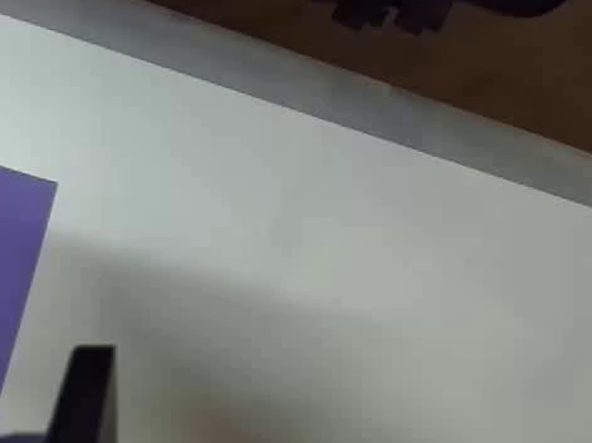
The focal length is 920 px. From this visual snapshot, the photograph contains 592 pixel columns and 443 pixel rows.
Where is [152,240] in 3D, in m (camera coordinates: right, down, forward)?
(-0.098, 0.013, 0.621)

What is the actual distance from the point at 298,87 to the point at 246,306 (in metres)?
0.156

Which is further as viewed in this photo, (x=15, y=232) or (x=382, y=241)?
(x=382, y=241)

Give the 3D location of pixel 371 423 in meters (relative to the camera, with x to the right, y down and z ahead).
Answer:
(0.056, 0.154, 0.702)

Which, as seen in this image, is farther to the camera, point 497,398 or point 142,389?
point 497,398

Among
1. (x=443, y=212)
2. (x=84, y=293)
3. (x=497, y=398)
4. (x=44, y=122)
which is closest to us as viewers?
(x=44, y=122)

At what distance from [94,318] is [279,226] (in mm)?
143

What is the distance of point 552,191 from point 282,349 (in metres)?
0.221

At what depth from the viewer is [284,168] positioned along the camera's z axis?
62.7 cm

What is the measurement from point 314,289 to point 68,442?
0.540 meters

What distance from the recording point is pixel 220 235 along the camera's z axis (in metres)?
0.630

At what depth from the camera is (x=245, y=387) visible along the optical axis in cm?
67.0

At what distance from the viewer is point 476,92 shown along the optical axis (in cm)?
155.9

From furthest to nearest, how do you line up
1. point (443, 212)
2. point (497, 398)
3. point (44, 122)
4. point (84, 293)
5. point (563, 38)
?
point (563, 38)
point (497, 398)
point (443, 212)
point (84, 293)
point (44, 122)

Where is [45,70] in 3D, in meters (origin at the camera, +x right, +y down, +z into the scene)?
(-0.157, -0.095, 0.573)

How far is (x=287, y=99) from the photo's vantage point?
0.615 metres

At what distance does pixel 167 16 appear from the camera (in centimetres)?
60.0

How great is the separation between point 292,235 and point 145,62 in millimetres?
155

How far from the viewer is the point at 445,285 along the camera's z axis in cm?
68.0

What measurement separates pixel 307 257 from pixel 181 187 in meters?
0.103

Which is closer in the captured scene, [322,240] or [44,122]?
[44,122]

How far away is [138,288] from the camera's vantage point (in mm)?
628

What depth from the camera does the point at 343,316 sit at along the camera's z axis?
67.0cm
